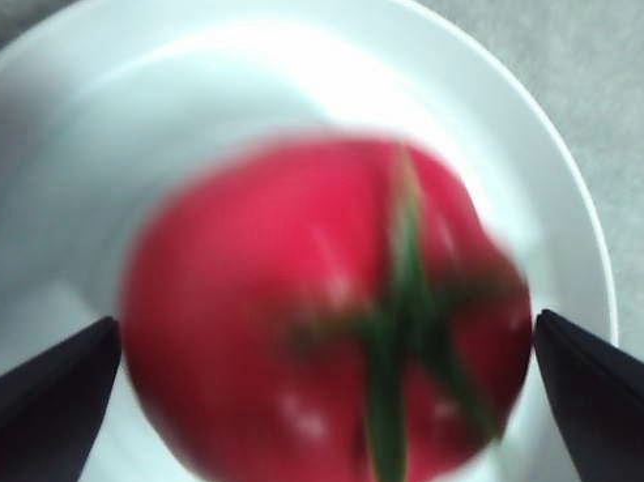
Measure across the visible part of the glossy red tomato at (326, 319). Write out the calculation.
True size ≈ 8.0 cm
Endpoints: (122, 319), (529, 319)
Apparent size = 529 − 122 = 407 px
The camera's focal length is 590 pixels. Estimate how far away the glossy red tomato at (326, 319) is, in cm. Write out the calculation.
Distance = focal length × true size ÷ apparent size = 590 × 8.0 ÷ 407 = 11.6 cm
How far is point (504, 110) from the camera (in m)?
0.180
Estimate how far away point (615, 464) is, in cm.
9.4
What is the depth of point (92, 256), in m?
0.152
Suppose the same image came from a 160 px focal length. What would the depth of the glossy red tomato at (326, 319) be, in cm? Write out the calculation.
Distance = focal length × true size ÷ apparent size = 160 × 8.0 ÷ 407 = 3.1 cm
